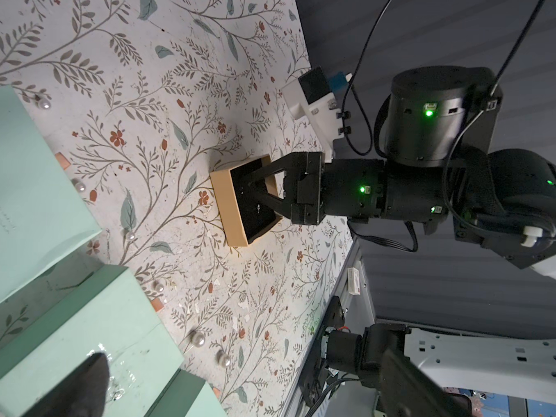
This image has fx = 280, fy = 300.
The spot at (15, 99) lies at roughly 134 millimeters from the camera.
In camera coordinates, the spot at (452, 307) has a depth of 751 millimeters.
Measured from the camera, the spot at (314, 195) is 255 millimeters away.
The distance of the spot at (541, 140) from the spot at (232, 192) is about 552 millimeters.
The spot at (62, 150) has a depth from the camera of 182 millimeters.
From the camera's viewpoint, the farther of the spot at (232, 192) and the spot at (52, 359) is the spot at (232, 192).
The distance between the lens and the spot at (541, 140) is 534 millimeters.
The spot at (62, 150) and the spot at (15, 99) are 52 millimeters apart.
